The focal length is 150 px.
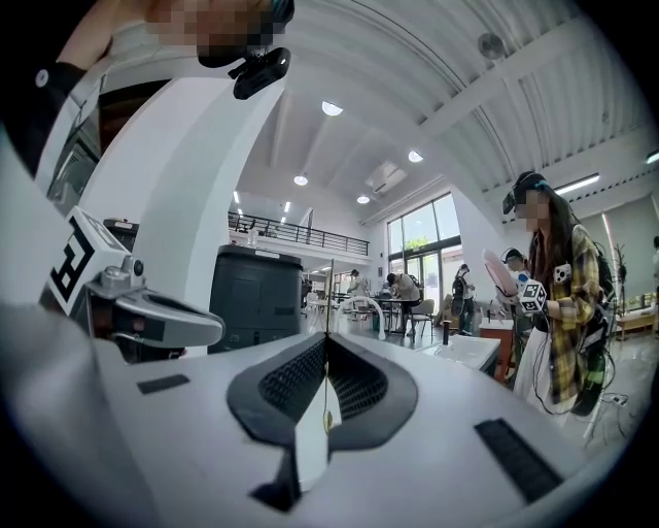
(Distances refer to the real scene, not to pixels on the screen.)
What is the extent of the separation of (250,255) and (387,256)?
619.5 cm

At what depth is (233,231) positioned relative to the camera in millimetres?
5049

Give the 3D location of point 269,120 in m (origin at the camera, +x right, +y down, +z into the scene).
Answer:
(-1.815, -4.235, 3.615)

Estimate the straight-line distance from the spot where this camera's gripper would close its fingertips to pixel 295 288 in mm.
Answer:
838

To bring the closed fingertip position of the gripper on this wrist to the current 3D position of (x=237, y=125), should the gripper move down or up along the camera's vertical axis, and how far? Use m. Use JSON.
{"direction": "up", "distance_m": 0.565}

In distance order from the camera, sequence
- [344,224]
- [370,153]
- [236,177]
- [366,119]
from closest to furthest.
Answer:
[236,177] → [366,119] → [370,153] → [344,224]

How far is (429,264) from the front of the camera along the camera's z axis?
4669 millimetres

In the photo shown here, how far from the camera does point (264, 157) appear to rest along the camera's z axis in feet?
15.96

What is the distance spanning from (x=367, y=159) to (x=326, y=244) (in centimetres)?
352.3

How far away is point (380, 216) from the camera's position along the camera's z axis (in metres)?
6.41

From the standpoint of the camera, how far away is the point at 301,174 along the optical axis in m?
5.47

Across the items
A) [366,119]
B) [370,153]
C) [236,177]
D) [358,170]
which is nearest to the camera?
[236,177]

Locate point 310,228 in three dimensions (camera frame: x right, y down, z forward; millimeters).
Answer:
(-741, -1238, 6137)

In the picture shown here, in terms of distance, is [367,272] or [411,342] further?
[367,272]

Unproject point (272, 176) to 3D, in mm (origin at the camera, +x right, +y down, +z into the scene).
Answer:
(-2188, -3187, 5412)

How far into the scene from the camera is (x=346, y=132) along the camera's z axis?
385.5 centimetres

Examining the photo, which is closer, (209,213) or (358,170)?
(209,213)

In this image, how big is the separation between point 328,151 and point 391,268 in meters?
4.96

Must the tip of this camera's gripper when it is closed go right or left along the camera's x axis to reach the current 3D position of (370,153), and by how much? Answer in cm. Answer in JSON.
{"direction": "right", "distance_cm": 133.6}

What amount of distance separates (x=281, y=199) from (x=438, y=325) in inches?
263.88

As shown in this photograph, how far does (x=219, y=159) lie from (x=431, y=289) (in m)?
5.65

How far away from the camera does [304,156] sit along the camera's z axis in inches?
191.96

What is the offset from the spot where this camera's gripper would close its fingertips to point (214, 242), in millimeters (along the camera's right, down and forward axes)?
(-432, -116, 411)

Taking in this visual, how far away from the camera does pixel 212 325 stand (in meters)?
0.12

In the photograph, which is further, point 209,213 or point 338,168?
point 338,168

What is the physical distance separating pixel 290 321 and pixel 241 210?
6.20 metres

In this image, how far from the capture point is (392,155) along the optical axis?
4228 millimetres
